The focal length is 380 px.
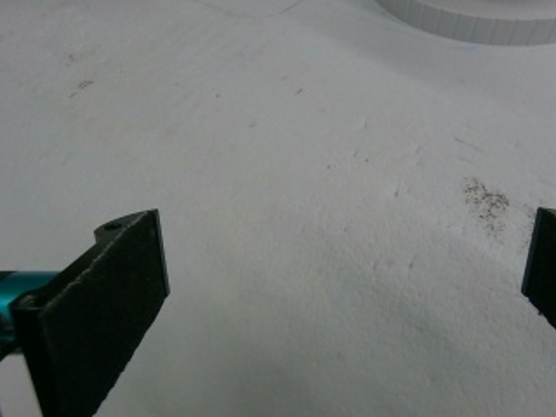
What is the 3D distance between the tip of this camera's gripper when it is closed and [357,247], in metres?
0.039

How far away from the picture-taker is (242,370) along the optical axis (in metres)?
0.127

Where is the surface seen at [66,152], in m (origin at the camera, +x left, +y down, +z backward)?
(0.106, -0.029, -0.197)

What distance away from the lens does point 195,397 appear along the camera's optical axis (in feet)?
0.409

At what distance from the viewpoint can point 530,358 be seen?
0.379 feet

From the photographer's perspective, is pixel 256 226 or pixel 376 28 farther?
pixel 376 28

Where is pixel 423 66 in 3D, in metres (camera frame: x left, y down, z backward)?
(-0.079, -0.077, -0.200)

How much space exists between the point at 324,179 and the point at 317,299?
2.16 inches

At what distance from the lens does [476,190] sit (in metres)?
0.153

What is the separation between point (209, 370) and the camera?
5.06 inches

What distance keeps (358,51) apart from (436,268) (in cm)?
13.7

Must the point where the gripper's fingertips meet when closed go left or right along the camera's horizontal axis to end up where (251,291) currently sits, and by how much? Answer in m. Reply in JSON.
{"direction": "left", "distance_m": 0.026}

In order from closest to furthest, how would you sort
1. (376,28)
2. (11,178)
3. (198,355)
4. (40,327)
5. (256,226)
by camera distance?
(40,327) < (198,355) < (256,226) < (11,178) < (376,28)

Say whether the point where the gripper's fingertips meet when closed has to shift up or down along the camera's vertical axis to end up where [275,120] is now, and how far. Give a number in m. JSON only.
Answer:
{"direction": "up", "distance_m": 0.051}

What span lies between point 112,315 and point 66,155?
149 millimetres

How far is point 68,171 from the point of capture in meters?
0.189

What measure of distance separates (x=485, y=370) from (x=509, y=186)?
0.254 ft

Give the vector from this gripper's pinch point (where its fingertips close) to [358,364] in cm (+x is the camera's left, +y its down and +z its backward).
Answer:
(-1.0, 4.5, -1.1)

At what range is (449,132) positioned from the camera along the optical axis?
6.76 inches

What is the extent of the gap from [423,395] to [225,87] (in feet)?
0.571

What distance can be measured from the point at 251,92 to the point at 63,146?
100 mm

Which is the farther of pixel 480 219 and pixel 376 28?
pixel 376 28

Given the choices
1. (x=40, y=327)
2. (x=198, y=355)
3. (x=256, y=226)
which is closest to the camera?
(x=40, y=327)

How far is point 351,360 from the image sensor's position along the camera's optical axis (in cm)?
12.4

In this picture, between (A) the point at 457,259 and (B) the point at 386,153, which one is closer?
(A) the point at 457,259

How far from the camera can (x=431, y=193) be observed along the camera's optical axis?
0.155 metres

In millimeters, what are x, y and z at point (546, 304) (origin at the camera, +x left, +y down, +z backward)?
(-59, 21, -79)
